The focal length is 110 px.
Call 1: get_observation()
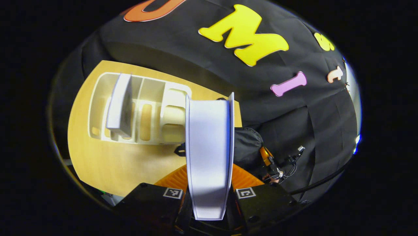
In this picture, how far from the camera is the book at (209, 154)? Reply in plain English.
That's 3.5 in.
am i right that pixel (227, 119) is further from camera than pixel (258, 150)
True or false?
false
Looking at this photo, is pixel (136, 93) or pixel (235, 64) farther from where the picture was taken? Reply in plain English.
Probably pixel (235, 64).
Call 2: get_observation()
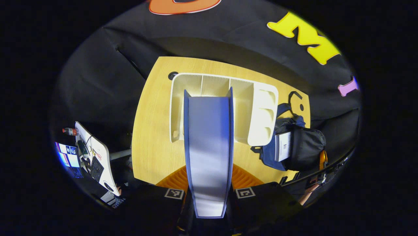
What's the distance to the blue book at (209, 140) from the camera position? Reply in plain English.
It's 3.5 in away.
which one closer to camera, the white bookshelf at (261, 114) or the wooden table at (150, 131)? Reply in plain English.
The white bookshelf is nearer.
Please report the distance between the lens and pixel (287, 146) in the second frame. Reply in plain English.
I'd estimate 15.7 in.
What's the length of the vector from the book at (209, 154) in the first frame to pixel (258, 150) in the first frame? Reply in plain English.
Somewhere around 17.5 in.
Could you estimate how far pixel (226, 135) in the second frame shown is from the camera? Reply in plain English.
It's about 3.5 in away.
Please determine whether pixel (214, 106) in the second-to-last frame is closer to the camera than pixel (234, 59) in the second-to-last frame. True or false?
true
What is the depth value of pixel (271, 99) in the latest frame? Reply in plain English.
Depth: 11.2 in.
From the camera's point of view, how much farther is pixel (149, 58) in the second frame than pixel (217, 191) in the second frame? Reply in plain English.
Pixel (149, 58) in the second frame is 13.8 in farther back.
